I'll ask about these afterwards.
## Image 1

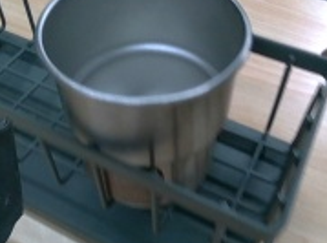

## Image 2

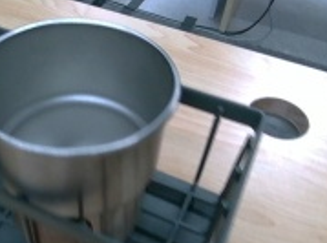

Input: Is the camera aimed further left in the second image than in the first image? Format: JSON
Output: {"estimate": "no"}
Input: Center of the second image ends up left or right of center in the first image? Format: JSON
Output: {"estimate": "right"}
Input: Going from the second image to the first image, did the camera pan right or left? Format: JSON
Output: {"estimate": "left"}
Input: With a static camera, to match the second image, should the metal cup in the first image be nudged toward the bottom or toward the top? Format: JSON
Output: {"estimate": "toward the bottom"}
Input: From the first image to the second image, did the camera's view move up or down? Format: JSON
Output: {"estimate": "up"}
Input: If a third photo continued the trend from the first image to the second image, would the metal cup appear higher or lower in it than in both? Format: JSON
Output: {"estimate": "lower"}
